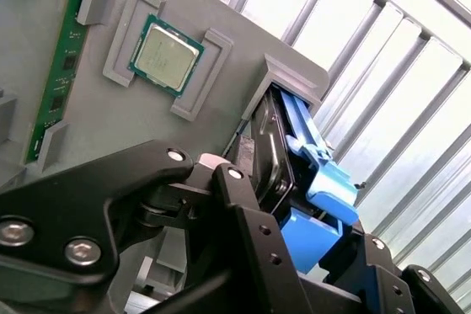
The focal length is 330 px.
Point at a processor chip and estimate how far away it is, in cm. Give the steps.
Position in the image: (166, 55)
Opposite edges: (139, 41), (192, 71)
Apparent size = sqrt((192 - 139)^2 + (71 - 41)^2) = 61 px
Real size: about 3.6 cm
Depth = focal length * real size / apparent size = 330 * 3.6 / 61 = 19.5 cm
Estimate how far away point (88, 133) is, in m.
0.247
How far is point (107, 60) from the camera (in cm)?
21.1
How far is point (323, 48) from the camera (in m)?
0.228
